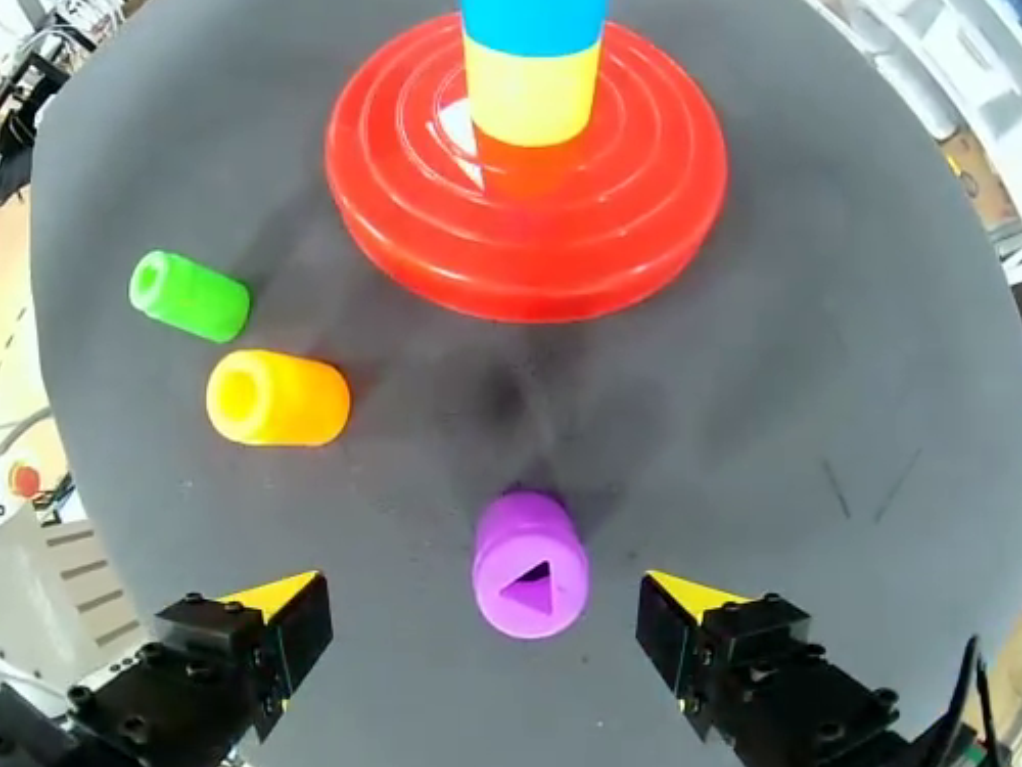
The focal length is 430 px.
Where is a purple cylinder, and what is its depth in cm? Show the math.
Pixel: (532, 563)
Edge pixels: (473, 565), (589, 565)
Size in the image = 589 - 473 = 116 px
Real size: about 2.9 cm
Depth = focal length * real size / size in the image = 430 * 2.9 / 116 = 10.8 cm
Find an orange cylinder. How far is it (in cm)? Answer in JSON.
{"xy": [281, 397], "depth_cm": 11.4}
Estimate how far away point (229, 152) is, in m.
0.164
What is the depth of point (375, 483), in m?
0.159
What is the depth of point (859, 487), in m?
0.151
